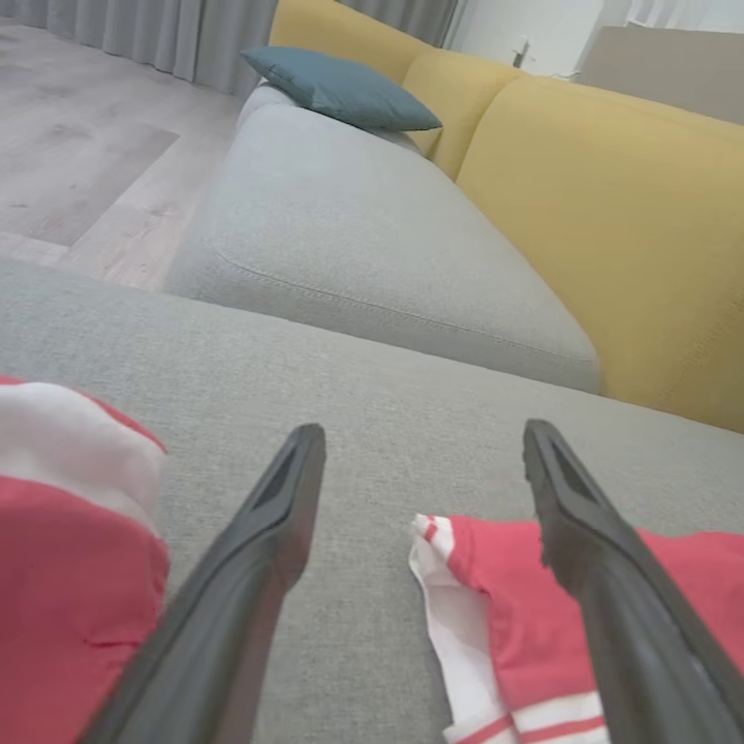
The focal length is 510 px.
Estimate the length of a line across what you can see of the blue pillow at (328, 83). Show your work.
Physical span ≈ 66.1 cm
Endpoints: (242, 53), (441, 124)
Span in the image = √((441 − 242)² + (124 − 53)²) = 211 px
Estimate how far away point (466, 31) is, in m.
2.758
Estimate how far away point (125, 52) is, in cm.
288.3
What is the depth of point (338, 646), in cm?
18.2
